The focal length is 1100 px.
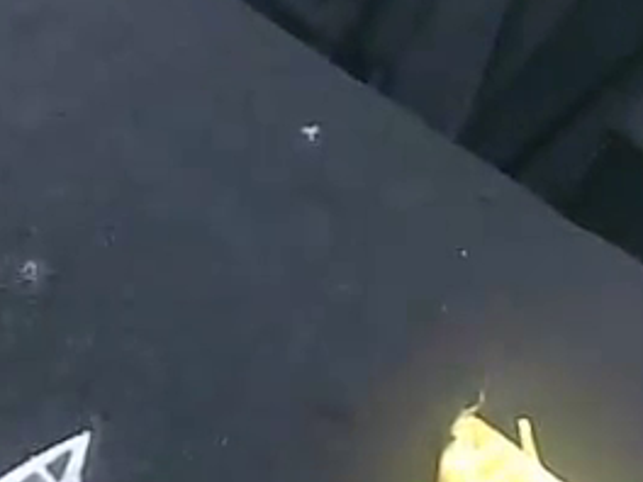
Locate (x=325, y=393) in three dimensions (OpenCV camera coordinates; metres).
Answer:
(0.001, 0.047, 0.343)

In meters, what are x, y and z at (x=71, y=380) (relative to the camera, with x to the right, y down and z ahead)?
(-0.069, 0.039, 0.300)

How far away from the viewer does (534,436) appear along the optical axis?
1.229 ft

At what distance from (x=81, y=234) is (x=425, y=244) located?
0.141 metres

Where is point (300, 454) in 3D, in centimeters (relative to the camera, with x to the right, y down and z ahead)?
(-0.6, 6.2, 32.1)

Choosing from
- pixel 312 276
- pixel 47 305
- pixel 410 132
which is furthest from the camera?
pixel 410 132

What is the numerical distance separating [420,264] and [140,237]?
0.371 feet

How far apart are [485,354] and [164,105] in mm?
149

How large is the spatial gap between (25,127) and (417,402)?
0.523ft

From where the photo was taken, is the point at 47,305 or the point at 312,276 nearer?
the point at 47,305

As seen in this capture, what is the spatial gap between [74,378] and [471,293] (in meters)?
0.170

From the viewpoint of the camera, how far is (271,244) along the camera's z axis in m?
0.384

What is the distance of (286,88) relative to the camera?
46.4 centimetres

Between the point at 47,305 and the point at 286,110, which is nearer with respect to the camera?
the point at 47,305

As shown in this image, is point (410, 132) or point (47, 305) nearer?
point (47, 305)

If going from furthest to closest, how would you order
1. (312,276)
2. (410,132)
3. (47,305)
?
(410,132), (312,276), (47,305)

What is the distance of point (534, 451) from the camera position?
369mm

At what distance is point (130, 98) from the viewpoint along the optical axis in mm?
409

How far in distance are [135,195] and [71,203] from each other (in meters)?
0.025

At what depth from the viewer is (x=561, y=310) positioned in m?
0.436

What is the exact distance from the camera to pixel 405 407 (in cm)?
35.5

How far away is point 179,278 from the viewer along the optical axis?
1.148 ft

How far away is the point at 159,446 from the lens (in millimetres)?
298
